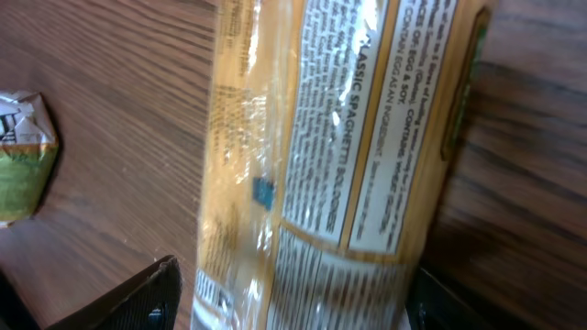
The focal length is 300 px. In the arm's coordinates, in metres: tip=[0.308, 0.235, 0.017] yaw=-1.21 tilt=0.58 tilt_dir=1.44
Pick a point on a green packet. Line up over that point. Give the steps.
Green packet: at (29, 143)
Going straight down, the gripper lands at: (290, 273)
Offset right in the picture ≈ -0.222 m
Offset up in the picture ≈ 0.029 m
Picture right, in the arm's axes = (cos(yaw), sin(yaw)) = (cos(-1.21), sin(-1.21)) = (0.353, -0.936)
Picture up, in the arm's axes = (-sin(yaw), cos(yaw)) = (0.936, 0.353)
Move = offset right × picture right + offset up × picture up = -0.222 × (0.353, -0.936) + 0.029 × (0.936, 0.353) = (-0.051, 0.218) m
Target = tip + move = (0.308, 0.235) + (-0.051, 0.218) = (0.257, 0.453) m
Distance to move = √((-0.051)² + 0.218²) = 0.224 m
Lined up before moving (within 0.02 m)? 0.224 ≥ 0.02, so no
